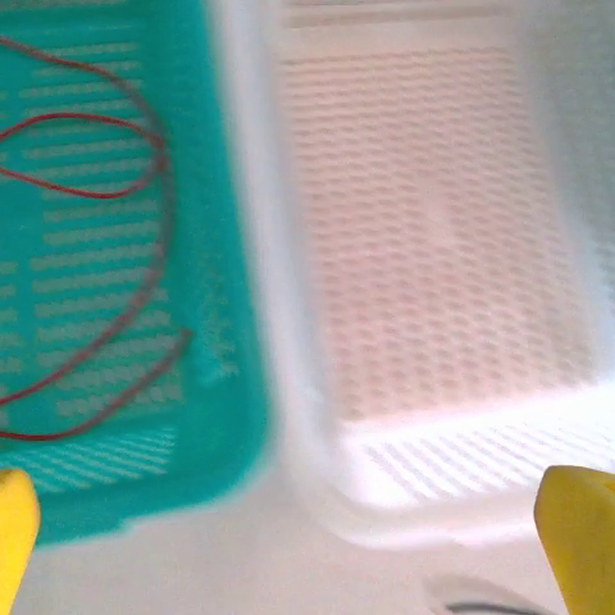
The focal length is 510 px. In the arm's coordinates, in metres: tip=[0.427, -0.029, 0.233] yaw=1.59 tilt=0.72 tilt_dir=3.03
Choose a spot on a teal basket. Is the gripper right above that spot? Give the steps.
Teal basket: pixel (30, 268)
Where the gripper would land: (257, 468)
Offset right in the picture ~ -0.135 m
Offset up in the picture ~ 0.116 m
Picture right, in the arm's axes = (cos(yaw), sin(yaw)) = (cos(1.59), sin(1.59)) = (-0.019, 1.000)
Picture up, in the arm's axes = (-sin(yaw), cos(yaw)) = (-1.000, -0.019)
Move = offset right * picture right + offset up * picture up = -0.135 * (-0.019, 1.000) + 0.116 * (-1.000, -0.019) = (-0.113, -0.137) m
Goal = tip + move = (0.427, -0.029) + (-0.113, -0.137) = (0.314, -0.166) m
Distance to move = sqrt((-0.113)**2 + (-0.137)**2) = 0.178 m
Lined up (within 0.02 m)? 0.178 >= 0.02, so no
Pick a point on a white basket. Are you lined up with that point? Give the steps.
White basket: pixel (472, 250)
Where the gripper would land: (257, 468)
Offset right in the picture ~ 0.149 m
Offset up in the picture ~ 0.131 m
Picture right, in the arm's axes = (cos(yaw), sin(yaw)) = (cos(1.59), sin(1.59)) = (-0.019, 1.000)
Picture up, in the arm's axes = (-sin(yaw), cos(yaw)) = (-1.000, -0.019)
Move = offset right * picture right + offset up * picture up = 0.149 * (-0.019, 1.000) + 0.131 * (-1.000, -0.019) = (-0.134, 0.147) m
Goal = tip + move = (0.427, -0.029) + (-0.134, 0.147) = (0.293, 0.118) m
Distance to move = sqrt((-0.134)**2 + 0.147**2) = 0.199 m
Lined up (within 0.02 m)? 0.199 >= 0.02, so no
